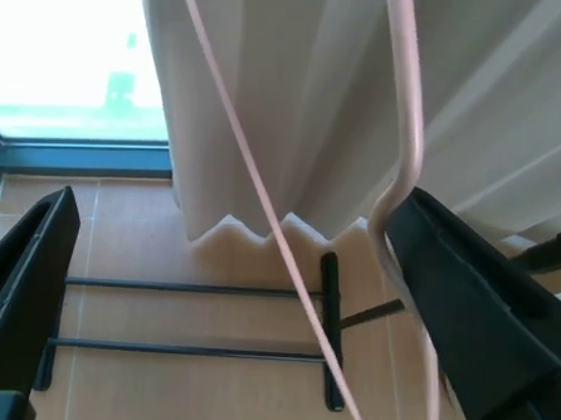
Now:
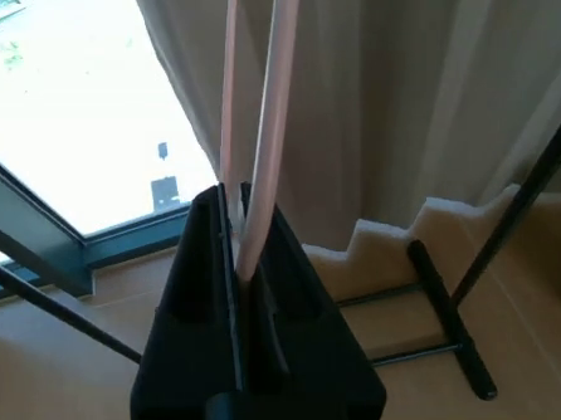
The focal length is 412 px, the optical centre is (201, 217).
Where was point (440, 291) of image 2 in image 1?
[335, 308]
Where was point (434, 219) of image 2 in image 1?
[356, 240]
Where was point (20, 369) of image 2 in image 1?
out of view
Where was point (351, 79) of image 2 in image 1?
[330, 97]
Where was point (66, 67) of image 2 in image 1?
out of view
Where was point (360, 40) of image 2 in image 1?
[356, 62]
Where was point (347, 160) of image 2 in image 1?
[297, 169]
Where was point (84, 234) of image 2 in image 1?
[4, 133]
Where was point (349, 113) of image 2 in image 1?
[315, 128]
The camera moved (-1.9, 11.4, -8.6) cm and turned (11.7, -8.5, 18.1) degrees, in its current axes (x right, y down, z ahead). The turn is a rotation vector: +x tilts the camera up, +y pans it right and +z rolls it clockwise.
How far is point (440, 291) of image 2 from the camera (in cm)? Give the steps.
Same point in image 1: (335, 308)
Lens distortion: small
With the camera's turn undone = (335, 308) rotated by (-11.7, 8.5, -18.1) degrees = (456, 346)
Disparity in y = 346 - 291 = 55 px
Pixels from centre = 346 - 217 = 129 px
Depth = (focal length · move down - pixels from centre · move ahead) / disparity = (412 · 11.4 - 129 · (-8.6)) / 55 = (4696.8 - (-1109.4)) / 55 = 5806.2 / 55 = 105.6 cm
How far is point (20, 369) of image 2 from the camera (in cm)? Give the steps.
Same point in image 1: out of view, so can't triangulate
Estimated depth ≈ 133.2 cm
